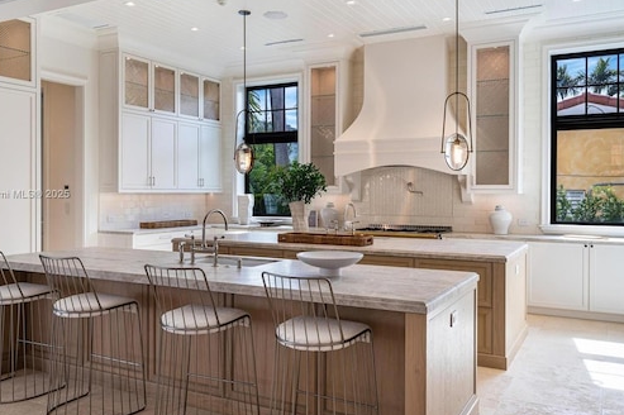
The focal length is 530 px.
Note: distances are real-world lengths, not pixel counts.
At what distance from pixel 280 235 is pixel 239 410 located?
2085 millimetres

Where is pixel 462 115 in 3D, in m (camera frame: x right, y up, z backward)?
(1.78, 1.08, -6.22)

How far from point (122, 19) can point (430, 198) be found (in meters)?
4.07

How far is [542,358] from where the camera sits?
4274 millimetres

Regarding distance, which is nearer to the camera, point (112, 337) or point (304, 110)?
point (112, 337)

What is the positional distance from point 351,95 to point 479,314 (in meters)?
3.73

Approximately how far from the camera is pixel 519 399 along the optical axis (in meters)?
3.47

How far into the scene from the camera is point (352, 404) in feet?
9.09

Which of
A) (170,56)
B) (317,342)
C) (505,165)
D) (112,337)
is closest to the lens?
(317,342)

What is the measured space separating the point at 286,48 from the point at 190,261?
4.16m

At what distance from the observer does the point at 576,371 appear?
3991mm

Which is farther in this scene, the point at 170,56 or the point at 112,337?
the point at 170,56

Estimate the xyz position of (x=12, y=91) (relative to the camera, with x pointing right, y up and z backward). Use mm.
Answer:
(-2826, 1092, -4975)

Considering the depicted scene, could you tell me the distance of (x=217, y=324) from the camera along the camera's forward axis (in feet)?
8.95

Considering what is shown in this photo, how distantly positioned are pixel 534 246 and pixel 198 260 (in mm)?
3707

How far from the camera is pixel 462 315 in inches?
115

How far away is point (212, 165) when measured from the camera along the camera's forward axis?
25.8ft

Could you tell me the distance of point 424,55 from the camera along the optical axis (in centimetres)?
614

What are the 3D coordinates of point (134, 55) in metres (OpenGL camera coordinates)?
(-2.15, 1.85, -6.39)

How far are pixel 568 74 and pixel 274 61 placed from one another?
150 inches

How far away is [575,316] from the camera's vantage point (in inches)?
218

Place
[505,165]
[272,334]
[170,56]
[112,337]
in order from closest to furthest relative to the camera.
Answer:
[272,334] < [112,337] < [505,165] < [170,56]
